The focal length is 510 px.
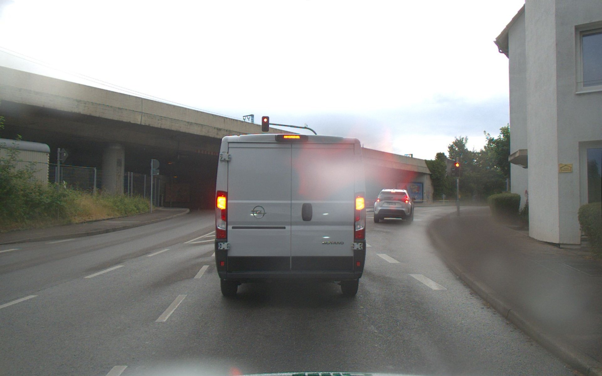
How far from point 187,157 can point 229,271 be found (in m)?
38.6

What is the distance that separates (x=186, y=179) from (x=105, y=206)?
4853 cm

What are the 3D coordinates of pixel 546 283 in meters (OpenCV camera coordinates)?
(3.70, 1.44, 7.77)

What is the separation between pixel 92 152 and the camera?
4380 cm

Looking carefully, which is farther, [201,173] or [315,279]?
[201,173]

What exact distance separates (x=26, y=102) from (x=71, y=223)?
12.2 m

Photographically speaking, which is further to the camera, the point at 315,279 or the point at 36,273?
the point at 36,273

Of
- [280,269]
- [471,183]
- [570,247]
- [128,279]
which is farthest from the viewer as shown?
[471,183]

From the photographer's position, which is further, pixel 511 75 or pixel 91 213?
pixel 511 75

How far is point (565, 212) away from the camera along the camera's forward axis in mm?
12391

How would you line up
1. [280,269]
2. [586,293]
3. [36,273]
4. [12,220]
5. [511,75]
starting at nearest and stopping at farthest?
[280,269]
[586,293]
[36,273]
[12,220]
[511,75]

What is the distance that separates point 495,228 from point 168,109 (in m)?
25.8

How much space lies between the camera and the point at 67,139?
35.8 m

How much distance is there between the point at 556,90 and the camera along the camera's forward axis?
1282 centimetres

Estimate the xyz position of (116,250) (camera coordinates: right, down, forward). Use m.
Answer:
(-4.81, 1.59, 12.88)

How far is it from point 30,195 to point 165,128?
18.0 metres

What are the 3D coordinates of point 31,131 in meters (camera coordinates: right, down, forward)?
(-17.53, -3.24, 32.35)

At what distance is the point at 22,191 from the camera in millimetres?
18538

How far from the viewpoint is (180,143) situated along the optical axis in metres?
40.4

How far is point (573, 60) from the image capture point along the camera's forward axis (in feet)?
40.8

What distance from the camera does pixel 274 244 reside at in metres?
6.63

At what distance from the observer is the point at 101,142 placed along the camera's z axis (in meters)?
37.2

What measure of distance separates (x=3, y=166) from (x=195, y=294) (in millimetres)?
16709
